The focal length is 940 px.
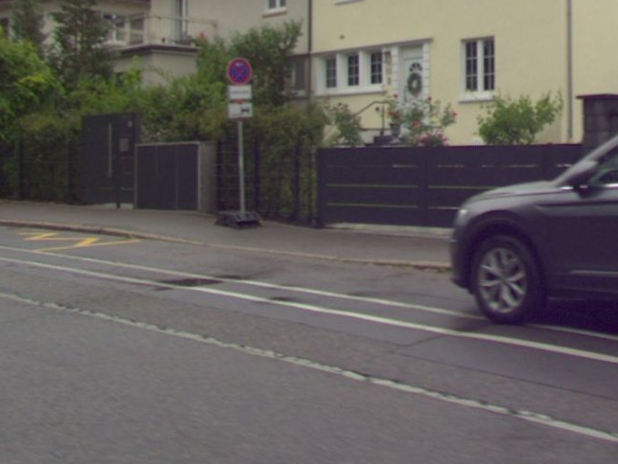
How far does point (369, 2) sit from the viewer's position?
26108mm

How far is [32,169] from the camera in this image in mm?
22192

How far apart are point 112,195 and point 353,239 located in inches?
407

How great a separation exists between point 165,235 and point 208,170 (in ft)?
7.93

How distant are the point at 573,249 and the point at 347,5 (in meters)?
21.1

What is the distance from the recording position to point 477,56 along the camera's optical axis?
75.9ft

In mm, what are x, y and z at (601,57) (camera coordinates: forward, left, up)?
(22065, -7101, 4086)

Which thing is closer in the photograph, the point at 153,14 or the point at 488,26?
the point at 488,26

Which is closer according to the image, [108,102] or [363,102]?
[108,102]

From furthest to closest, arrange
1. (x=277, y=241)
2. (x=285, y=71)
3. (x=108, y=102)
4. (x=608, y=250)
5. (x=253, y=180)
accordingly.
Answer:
(x=285, y=71) > (x=108, y=102) > (x=253, y=180) > (x=277, y=241) > (x=608, y=250)

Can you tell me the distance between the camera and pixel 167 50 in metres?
31.2

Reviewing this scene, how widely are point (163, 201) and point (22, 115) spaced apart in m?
7.59

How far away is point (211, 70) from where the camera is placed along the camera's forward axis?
1041 inches

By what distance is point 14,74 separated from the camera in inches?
959

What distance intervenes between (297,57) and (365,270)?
18.4m

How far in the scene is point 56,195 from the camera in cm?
2139

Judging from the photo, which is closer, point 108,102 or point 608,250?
point 608,250

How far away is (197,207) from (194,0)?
57.2ft

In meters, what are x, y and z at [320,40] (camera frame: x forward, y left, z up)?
(27.95, -0.33, 5.48)

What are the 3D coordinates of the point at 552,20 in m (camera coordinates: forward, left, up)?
(21.13, -5.61, 4.75)

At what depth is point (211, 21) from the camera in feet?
106

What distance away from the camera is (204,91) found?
87.0ft

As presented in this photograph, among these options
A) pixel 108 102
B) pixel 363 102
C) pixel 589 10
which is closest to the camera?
pixel 589 10
